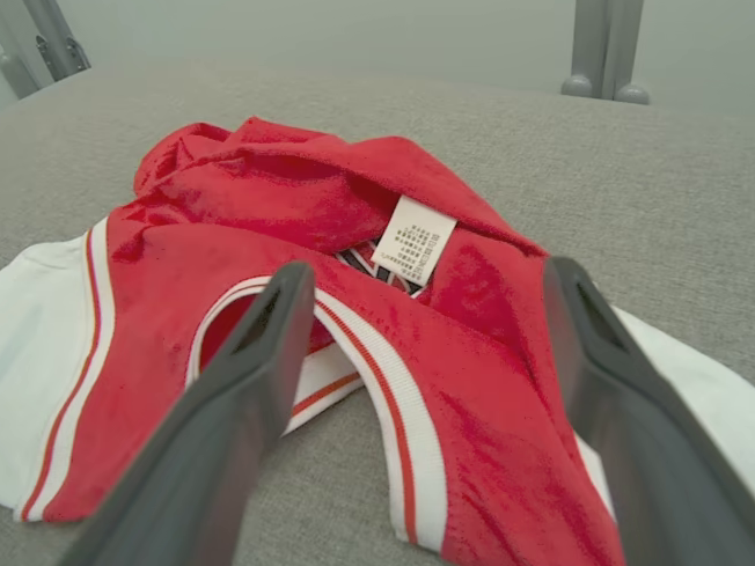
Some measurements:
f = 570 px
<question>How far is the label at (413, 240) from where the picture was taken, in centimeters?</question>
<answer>Approx. 25 cm.</answer>
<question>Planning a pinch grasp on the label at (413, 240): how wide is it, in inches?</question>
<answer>Approx. 1 in.</answer>
